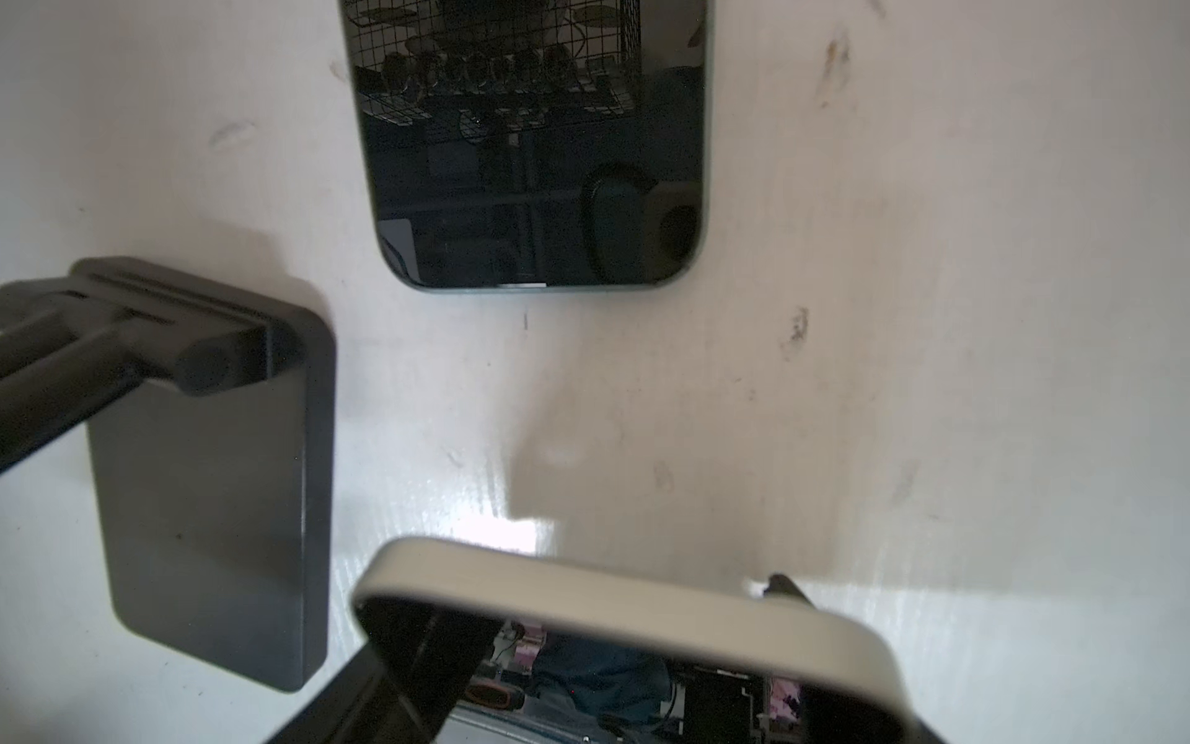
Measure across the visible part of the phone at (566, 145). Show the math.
Actual size ~ 6.9 cm
Edges: (363, 145), (705, 145)
Size in the image = 705 - 363 = 342 px
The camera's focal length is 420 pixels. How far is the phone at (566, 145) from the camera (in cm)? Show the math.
Distance from the camera = focal length * actual size / size in the image = 420 * 6.9 / 342 = 8.5 cm
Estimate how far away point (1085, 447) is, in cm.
8.6
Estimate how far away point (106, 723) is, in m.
0.16
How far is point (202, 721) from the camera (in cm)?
14.9
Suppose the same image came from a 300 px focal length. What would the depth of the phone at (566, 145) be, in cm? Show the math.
Distance from the camera = focal length * actual size / size in the image = 300 * 6.9 / 342 = 6.1 cm
